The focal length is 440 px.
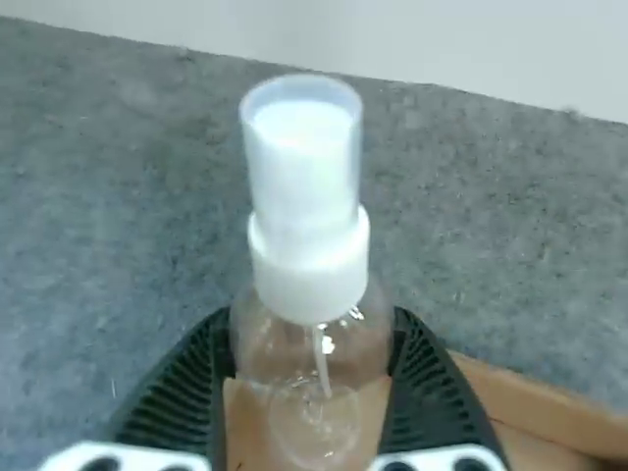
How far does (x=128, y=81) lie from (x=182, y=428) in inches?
9.92

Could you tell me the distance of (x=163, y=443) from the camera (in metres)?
0.078

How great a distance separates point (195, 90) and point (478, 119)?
0.545 ft

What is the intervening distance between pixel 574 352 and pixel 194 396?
15.9 cm

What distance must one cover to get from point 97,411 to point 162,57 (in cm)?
21.3

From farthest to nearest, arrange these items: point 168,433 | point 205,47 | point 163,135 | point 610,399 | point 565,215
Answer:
point 205,47 > point 163,135 > point 565,215 > point 610,399 > point 168,433

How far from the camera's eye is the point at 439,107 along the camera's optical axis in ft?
0.823

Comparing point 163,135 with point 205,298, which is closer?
point 205,298

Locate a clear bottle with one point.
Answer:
(305, 344)

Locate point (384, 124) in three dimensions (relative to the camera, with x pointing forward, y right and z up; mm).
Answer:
(248, 33, 63)

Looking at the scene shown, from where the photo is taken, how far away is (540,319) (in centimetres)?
19.0

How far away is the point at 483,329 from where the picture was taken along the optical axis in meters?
0.189

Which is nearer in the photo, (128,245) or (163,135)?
(128,245)

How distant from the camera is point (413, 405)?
9.0cm

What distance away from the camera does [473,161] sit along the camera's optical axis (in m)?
0.232

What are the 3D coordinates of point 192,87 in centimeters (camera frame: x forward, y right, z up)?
(26.9, -8.1, 9.0)

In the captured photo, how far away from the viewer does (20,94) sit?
274 mm

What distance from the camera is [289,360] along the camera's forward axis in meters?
0.102
